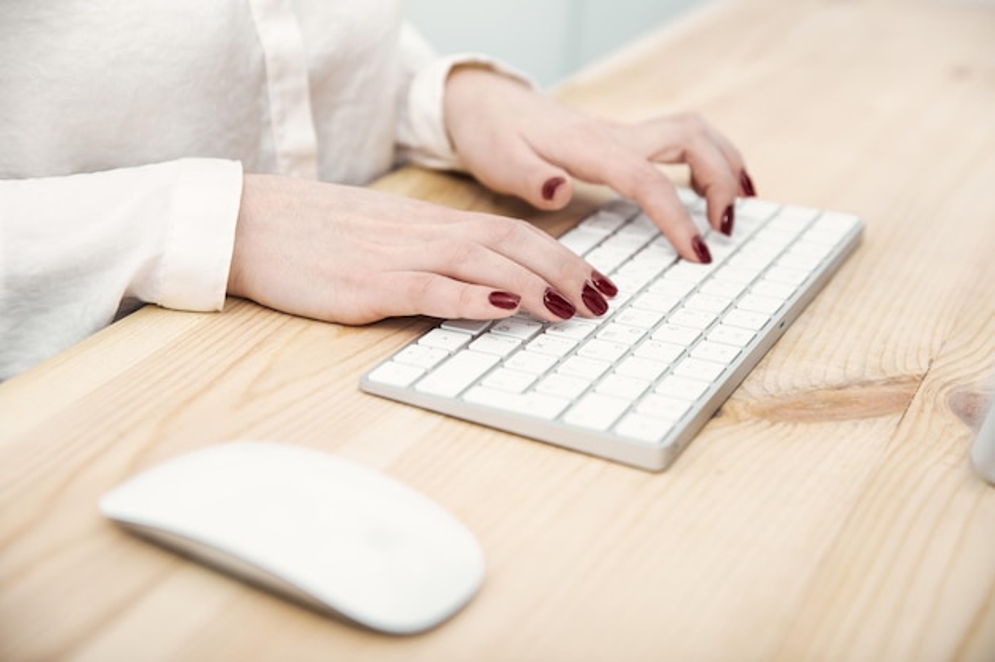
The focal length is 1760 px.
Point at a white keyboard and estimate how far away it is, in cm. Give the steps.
Location: (638, 337)
Endpoints: (366, 389), (857, 242)
Apparent span = √((857 − 366)² + (389 − 242)²) = 513 px
Physical span ≈ 19.7 cm
Depth = focal length × physical span ÷ apparent span = 1760 × 19.7 ÷ 513 = 67.6 cm
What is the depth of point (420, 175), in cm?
90.9
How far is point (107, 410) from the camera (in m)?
0.64
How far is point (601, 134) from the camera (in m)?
0.84
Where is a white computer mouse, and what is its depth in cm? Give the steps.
Location: (310, 531)
Endpoints: (113, 489), (482, 578)
Apparent span = √((482 − 113)² + (578 − 489)²) = 380 px
Physical span ≈ 11.8 cm
Depth = focal length × physical span ÷ apparent span = 1760 × 11.8 ÷ 380 = 54.7 cm
